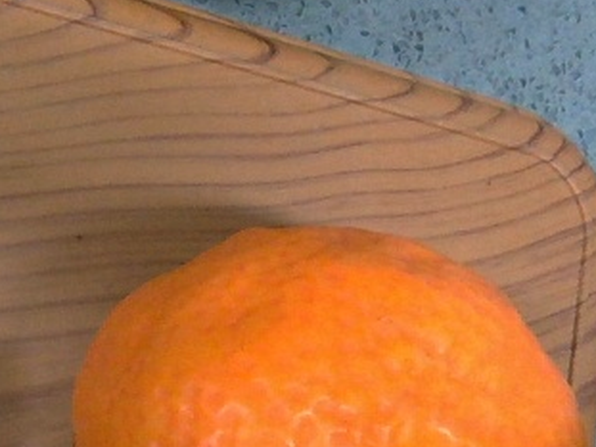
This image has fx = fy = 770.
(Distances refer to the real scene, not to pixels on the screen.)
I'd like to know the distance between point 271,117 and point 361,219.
I'd say 0.029 meters.
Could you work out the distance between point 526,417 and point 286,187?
My estimate is 0.084 meters.
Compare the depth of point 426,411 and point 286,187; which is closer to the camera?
point 426,411
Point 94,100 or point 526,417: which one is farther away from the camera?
Point 94,100 is farther.
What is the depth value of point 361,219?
It's about 0.169 meters away.
